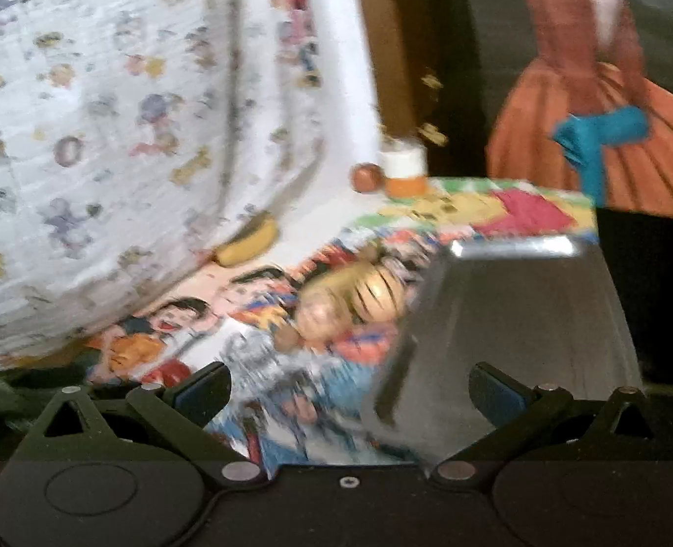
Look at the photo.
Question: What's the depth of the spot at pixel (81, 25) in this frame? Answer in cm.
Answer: The camera is 27.6 cm from the spot at pixel (81, 25).

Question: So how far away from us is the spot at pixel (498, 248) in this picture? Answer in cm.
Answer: Maybe 41.6 cm.

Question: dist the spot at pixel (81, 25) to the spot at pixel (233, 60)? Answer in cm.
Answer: ~24.6 cm

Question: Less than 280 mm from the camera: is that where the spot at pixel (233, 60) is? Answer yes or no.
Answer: No.

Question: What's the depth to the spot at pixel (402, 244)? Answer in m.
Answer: Looks like 0.497 m.

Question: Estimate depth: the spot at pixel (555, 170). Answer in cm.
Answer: That's 74.3 cm.

